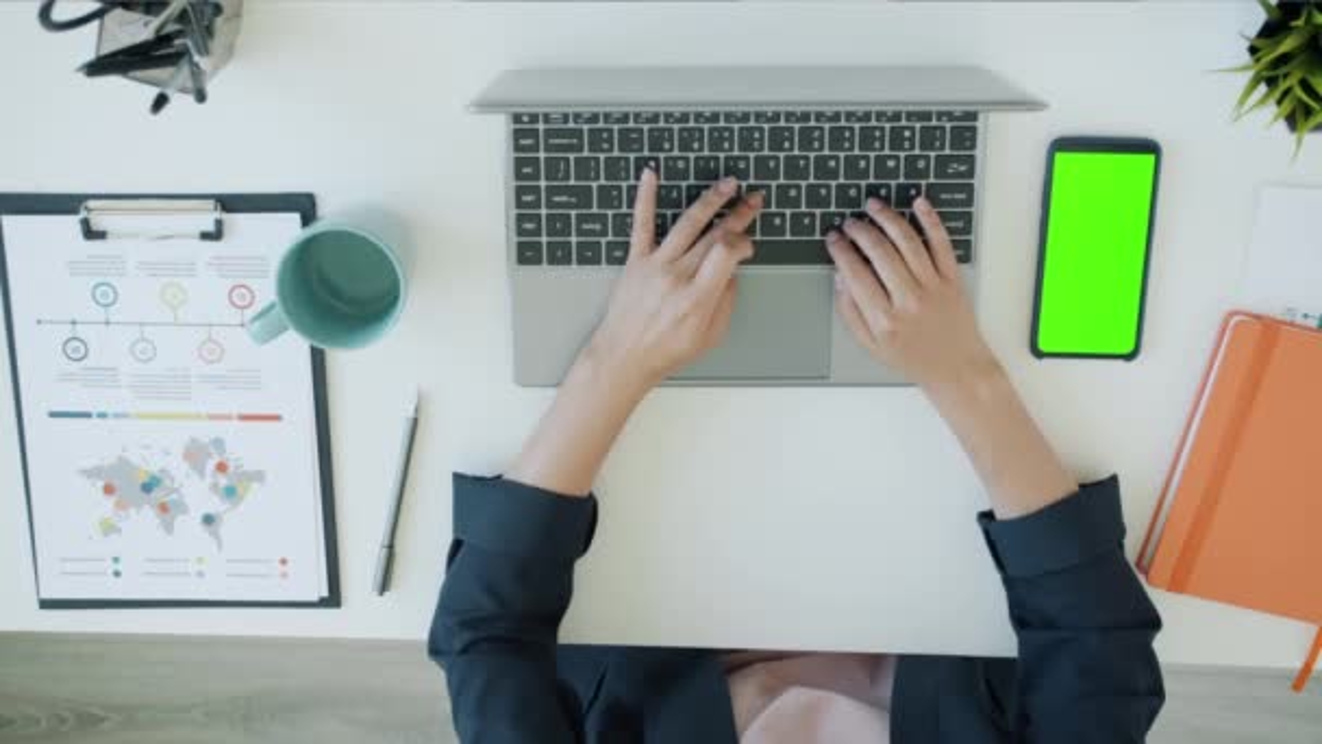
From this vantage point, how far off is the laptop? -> 92.4 cm
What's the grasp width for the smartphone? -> 6.9 cm
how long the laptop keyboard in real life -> 27.9 cm
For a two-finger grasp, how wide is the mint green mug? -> 8.2 cm
